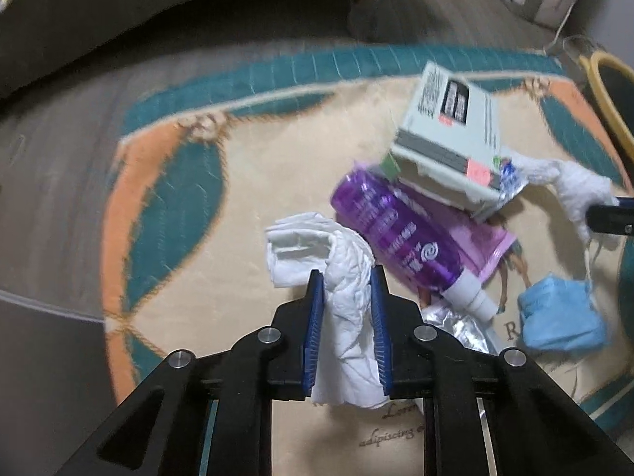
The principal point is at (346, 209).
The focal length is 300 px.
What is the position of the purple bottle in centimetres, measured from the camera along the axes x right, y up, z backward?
[2.8, -1.3, -16.8]
